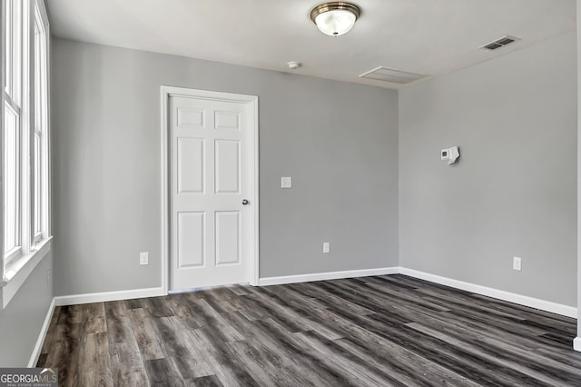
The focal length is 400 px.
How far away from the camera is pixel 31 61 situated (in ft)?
7.79

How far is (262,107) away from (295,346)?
8.90ft

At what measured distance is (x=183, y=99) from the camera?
13.8 feet

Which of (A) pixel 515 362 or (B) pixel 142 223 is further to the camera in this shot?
(B) pixel 142 223

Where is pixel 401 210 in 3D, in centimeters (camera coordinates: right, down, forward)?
(146, 22, 527)

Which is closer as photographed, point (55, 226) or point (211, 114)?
point (55, 226)

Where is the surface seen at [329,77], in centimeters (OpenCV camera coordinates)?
(48, -139, 483)

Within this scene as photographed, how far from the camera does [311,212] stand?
478cm

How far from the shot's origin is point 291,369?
2.36m

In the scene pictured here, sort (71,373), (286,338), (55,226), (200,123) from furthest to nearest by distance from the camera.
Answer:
(200,123) > (55,226) > (286,338) > (71,373)

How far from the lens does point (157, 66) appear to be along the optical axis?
4027 millimetres

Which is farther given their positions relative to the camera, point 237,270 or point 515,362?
point 237,270

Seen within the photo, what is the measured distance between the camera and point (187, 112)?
13.9ft

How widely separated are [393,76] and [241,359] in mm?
3596

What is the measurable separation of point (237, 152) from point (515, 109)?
284 centimetres

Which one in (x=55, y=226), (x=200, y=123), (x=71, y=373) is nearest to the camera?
(x=71, y=373)

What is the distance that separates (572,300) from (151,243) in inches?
151

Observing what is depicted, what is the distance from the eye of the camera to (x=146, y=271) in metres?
3.98

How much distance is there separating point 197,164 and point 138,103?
2.75ft

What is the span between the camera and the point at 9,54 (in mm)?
1995

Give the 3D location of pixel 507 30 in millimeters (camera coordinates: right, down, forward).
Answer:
(1821, -1370, 3373)

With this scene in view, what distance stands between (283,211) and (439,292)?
1895 millimetres

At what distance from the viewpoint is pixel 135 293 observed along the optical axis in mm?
3918
